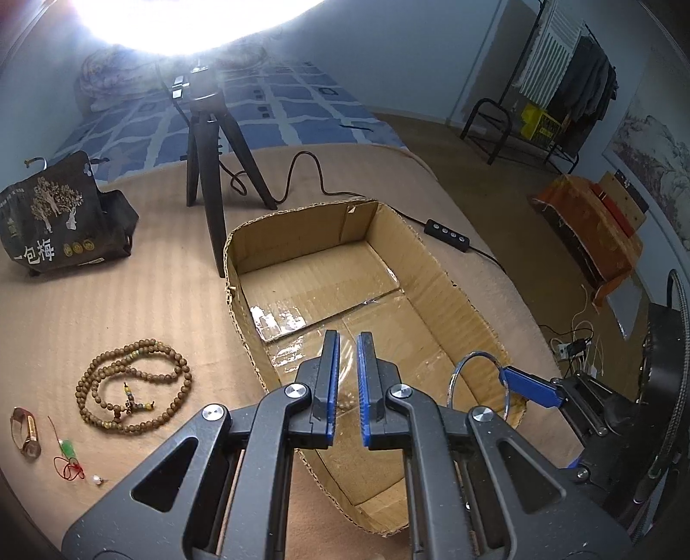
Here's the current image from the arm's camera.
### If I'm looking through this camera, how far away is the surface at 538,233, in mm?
about 1125 mm

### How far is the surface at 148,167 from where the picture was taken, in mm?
about 350 mm

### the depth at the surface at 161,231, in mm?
about 273 mm

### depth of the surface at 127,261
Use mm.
about 237 mm

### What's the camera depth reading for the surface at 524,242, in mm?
about 1035 mm

